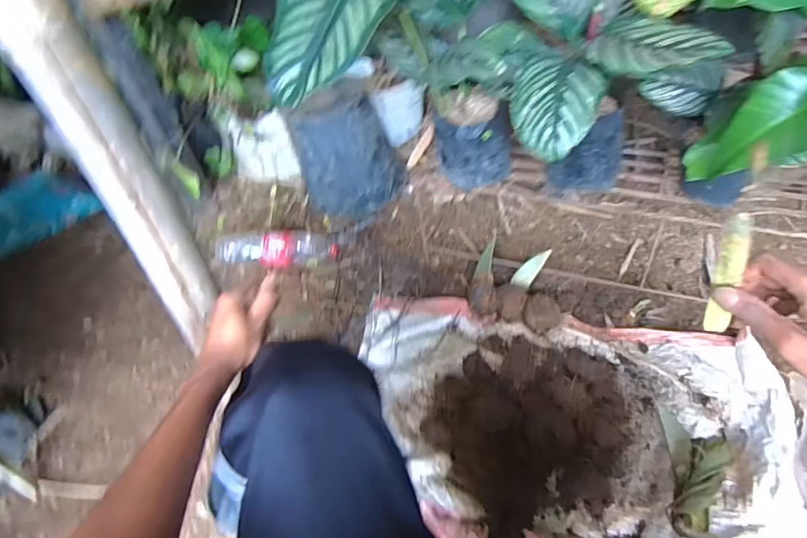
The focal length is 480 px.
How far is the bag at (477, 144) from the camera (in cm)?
96.4
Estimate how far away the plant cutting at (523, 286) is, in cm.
108.1
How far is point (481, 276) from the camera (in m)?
1.092
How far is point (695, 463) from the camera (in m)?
0.783
